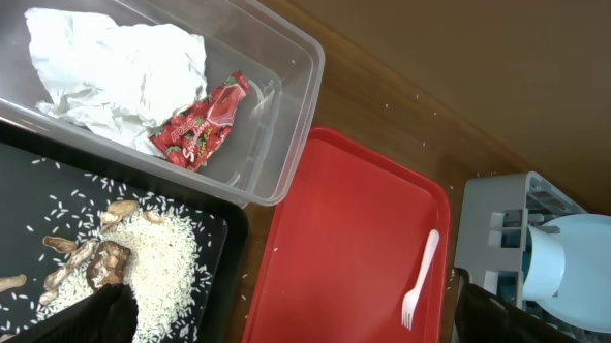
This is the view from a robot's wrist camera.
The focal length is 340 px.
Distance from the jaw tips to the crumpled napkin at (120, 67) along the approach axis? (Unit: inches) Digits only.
10.5
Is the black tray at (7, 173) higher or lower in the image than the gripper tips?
higher
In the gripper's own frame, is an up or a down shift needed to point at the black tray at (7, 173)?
down
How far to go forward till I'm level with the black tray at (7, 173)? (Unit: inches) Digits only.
7.6
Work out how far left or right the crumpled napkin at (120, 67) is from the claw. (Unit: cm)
left by 17.0
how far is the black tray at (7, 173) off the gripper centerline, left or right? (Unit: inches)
left by 9.9
